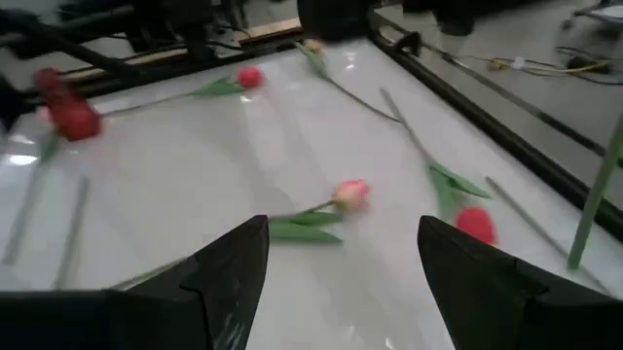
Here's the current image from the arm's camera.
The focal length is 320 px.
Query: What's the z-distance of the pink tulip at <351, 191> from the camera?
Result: Its depth is about 36.6cm.
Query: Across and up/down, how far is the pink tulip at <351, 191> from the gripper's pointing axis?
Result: Go 3.1cm to the right and 8.8cm down.
